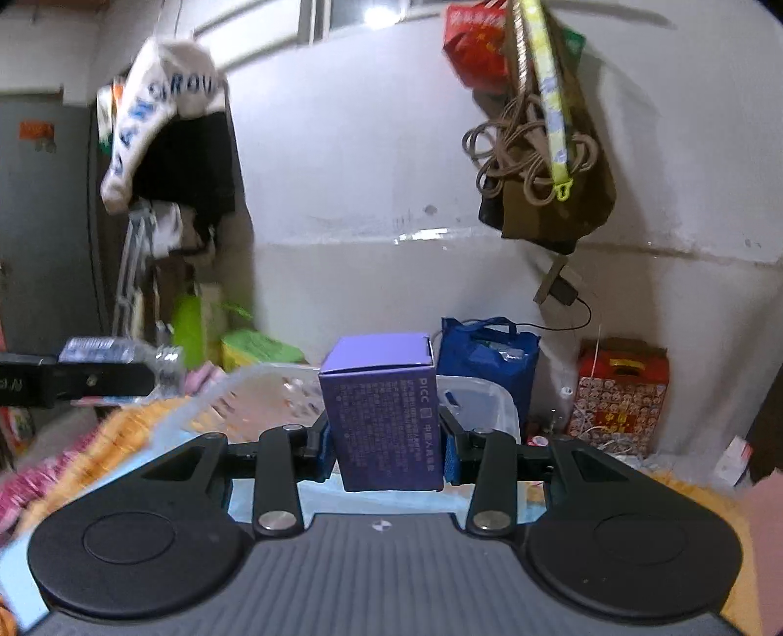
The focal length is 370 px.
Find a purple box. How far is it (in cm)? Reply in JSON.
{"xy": [384, 416], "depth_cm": 11.0}
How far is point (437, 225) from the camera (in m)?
0.934
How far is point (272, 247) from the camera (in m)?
1.148
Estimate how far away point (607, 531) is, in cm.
4.6
